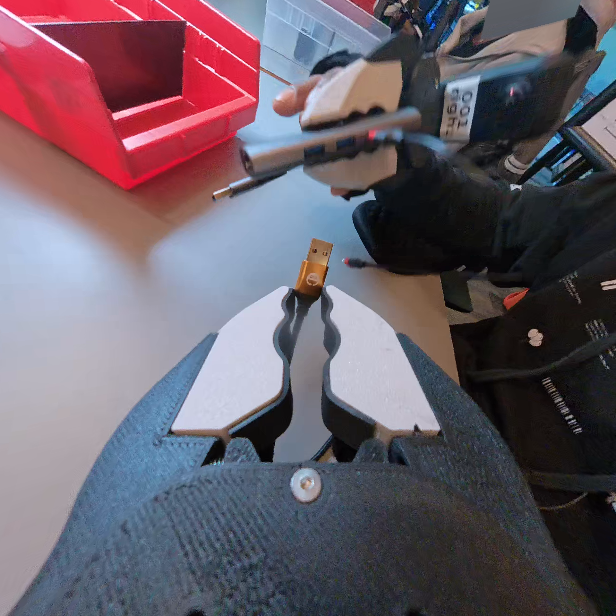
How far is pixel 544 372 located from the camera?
0.825 feet

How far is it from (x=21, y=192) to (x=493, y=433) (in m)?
0.340

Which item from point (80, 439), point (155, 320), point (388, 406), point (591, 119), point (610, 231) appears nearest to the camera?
point (388, 406)

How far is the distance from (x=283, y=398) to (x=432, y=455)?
3.8cm

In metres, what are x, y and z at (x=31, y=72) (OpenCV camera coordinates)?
(-0.197, -0.168, 0.184)

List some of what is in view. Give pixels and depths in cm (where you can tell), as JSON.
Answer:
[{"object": "clear plastic bin", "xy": [316, 30]}, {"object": "orange USB plug", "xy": [313, 271], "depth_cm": 13.8}, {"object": "grey hub", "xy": [276, 155], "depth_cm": 13.9}, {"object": "grey table", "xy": [83, 283], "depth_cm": 19.6}, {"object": "red bin", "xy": [186, 110]}]

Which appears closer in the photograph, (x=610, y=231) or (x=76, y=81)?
(x=76, y=81)

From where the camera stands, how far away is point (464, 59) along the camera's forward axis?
2.457ft

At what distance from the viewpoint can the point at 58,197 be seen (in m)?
0.222

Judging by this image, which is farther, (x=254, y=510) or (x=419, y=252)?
(x=419, y=252)

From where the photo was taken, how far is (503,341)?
0.990 feet

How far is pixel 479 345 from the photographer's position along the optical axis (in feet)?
1.080

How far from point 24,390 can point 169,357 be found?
0.256 feet

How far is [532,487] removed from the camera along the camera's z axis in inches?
8.65

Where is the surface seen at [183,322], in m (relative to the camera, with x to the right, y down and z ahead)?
(-0.101, 0.012, 0.211)

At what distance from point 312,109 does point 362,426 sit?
0.162m

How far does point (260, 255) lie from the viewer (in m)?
0.274

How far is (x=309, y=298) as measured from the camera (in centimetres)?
14.1
